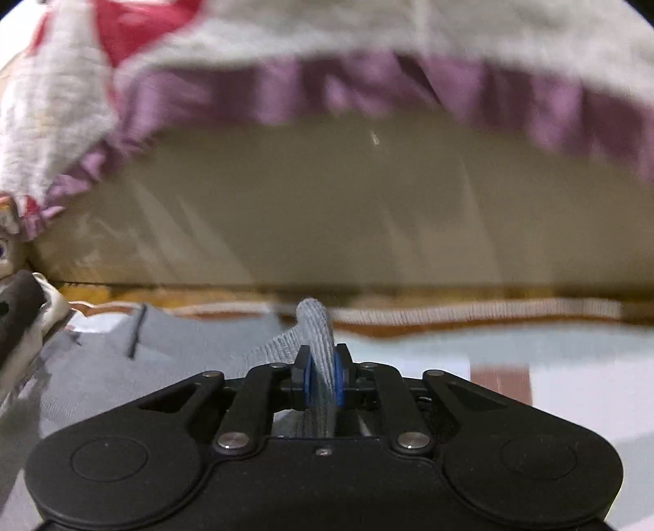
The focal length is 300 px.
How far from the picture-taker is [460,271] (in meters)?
0.243

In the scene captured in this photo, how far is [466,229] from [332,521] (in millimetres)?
223

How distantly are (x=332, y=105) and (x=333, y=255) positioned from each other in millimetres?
135

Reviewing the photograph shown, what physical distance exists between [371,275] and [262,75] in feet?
0.628

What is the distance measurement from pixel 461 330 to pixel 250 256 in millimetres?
214

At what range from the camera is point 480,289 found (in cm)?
23.2

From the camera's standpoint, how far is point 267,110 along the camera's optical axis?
0.173 m

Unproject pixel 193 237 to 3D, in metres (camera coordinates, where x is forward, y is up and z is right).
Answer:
(0.314, 0.053, -0.145)

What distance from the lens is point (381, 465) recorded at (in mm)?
51

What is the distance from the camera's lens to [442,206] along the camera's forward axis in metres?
0.209

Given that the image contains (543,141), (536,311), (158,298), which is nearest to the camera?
(543,141)

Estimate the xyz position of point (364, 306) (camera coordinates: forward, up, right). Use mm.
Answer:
(261, -18, 34)

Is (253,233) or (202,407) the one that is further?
(253,233)

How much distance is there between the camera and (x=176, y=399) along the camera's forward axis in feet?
0.248

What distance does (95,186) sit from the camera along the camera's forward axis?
291mm

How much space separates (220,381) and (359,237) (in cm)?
19.1

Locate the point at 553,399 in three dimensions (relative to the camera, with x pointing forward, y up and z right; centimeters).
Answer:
(13.9, -7.0, 14.1)

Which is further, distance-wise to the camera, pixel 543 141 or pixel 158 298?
pixel 158 298

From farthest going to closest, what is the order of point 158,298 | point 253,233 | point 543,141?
1. point 158,298
2. point 253,233
3. point 543,141

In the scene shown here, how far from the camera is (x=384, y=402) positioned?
0.074 metres

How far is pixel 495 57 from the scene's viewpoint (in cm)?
11.0

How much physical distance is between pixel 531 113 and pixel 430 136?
0.070 m

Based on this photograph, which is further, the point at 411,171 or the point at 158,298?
the point at 158,298
